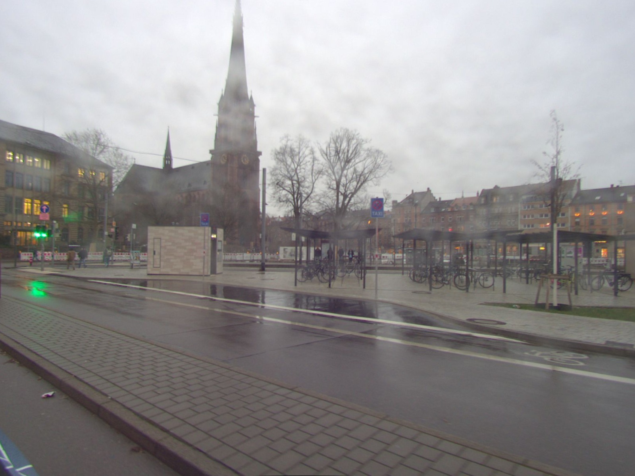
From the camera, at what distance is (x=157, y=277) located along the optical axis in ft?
74.3

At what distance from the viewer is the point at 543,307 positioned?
12102 millimetres

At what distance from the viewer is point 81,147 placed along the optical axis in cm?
6159

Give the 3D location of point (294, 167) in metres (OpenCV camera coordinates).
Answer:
(-4.10, -11.86, 68.98)

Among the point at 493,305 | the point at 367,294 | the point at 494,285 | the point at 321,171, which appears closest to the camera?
the point at 493,305

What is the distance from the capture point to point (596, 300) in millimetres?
14872

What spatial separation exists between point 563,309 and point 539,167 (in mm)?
4219

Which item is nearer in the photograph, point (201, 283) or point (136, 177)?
point (201, 283)

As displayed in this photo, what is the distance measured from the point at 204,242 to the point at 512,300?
15.9 meters

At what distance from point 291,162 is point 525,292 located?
2026 inches

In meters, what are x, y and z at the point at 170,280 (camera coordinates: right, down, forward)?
(-8.52, 2.38, 22.68)

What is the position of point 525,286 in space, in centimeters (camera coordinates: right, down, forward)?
(1005, 229, 1952)

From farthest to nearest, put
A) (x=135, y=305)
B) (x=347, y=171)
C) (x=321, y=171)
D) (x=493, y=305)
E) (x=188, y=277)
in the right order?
(x=321, y=171) → (x=347, y=171) → (x=188, y=277) → (x=493, y=305) → (x=135, y=305)

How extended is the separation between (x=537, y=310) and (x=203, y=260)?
55.6 feet

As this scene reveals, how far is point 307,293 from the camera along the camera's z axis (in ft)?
46.3

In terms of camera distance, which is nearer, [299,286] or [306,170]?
[299,286]

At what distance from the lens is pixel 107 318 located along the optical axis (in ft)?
125

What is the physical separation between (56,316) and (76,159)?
68565 mm

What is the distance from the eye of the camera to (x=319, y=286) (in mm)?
18190

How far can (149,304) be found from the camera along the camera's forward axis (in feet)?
73.8

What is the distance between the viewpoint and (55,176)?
250 ft

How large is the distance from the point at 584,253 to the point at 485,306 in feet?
55.9

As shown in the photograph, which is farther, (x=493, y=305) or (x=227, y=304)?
(x=493, y=305)
